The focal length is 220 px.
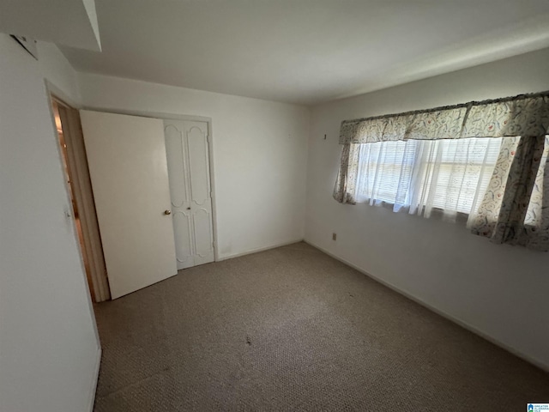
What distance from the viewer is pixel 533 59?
1.52 m

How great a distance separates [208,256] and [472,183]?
3.06 meters

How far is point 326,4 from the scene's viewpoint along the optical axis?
3.69ft

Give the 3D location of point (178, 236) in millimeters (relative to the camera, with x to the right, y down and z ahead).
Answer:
(-1248, 397, 2855)

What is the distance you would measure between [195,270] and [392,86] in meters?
3.22

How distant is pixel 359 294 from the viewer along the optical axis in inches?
97.6

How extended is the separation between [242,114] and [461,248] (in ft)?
9.34

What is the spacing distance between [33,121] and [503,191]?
299 cm

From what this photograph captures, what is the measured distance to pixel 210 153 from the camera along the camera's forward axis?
2834 millimetres

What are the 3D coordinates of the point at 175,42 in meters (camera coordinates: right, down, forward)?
(-0.69, -1.14, 1.52)

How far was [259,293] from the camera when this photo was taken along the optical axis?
2.46m

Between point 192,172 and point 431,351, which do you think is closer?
point 431,351

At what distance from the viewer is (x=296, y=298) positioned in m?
2.40

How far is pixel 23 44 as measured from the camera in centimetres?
102

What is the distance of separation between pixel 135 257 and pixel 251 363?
5.56 ft

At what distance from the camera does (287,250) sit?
142 inches

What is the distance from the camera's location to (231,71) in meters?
2.03

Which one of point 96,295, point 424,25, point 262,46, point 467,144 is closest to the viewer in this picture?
point 424,25

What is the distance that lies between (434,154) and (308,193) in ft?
6.41

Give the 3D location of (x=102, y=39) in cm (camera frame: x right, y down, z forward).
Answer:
(-116, -112, 147)

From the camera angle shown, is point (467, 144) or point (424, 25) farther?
point (467, 144)

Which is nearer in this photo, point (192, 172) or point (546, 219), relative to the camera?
point (546, 219)

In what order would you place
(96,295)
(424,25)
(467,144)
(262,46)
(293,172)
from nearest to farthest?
(424,25) → (262,46) → (467,144) → (96,295) → (293,172)
